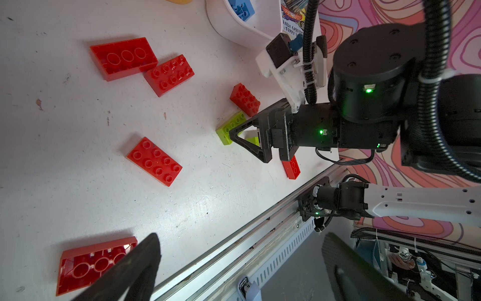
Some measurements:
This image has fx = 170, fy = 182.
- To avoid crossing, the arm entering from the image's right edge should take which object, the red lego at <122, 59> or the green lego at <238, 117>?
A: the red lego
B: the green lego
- B
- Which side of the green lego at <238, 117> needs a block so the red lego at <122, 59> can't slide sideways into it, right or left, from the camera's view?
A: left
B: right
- A
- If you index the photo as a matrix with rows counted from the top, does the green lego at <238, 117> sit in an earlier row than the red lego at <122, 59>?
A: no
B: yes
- A
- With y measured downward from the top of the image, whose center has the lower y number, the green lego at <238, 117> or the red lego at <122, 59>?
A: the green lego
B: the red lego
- B
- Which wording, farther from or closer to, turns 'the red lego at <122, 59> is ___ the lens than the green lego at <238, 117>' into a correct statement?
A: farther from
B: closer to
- B
